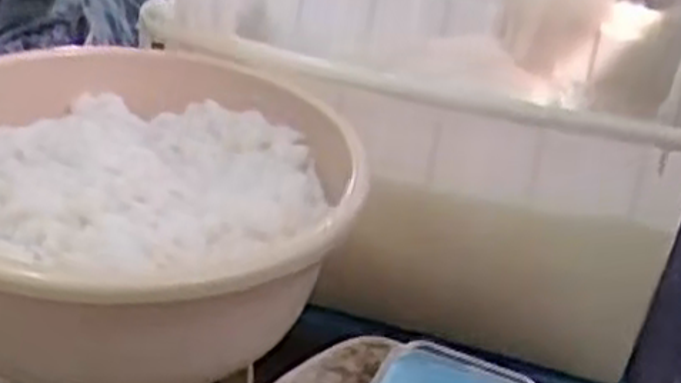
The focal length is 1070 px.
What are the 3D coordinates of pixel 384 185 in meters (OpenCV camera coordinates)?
(0.046, -0.007, 1.116)

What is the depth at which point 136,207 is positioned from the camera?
35.56 inches

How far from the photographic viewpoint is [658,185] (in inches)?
45.07

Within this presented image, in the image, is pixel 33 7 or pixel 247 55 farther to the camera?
pixel 33 7

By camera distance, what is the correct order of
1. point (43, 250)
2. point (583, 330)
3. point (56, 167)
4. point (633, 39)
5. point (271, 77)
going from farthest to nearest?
point (633, 39), point (583, 330), point (271, 77), point (56, 167), point (43, 250)

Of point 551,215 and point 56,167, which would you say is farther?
point 551,215

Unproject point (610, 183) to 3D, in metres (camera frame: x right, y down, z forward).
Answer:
(0.286, -0.009, 1.141)

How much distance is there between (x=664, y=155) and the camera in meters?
1.116

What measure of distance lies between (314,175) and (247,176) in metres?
0.078

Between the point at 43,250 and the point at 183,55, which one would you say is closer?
the point at 43,250

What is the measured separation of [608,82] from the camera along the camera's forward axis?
60.75 inches

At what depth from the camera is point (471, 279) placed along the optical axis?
1206 millimetres

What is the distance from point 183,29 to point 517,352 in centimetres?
55.6

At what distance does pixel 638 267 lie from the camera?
1225 millimetres

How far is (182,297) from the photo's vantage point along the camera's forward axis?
83.1 cm

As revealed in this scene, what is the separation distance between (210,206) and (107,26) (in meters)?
0.573

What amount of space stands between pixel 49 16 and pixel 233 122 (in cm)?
35.2

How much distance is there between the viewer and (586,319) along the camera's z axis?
1.273 meters

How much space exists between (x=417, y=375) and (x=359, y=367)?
0.091 m

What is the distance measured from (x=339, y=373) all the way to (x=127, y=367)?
0.651 ft

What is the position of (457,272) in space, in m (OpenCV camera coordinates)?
(0.130, 0.090, 1.199)

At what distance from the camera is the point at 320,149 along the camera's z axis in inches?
43.52

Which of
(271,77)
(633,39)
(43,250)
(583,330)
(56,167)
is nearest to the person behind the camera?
(43,250)
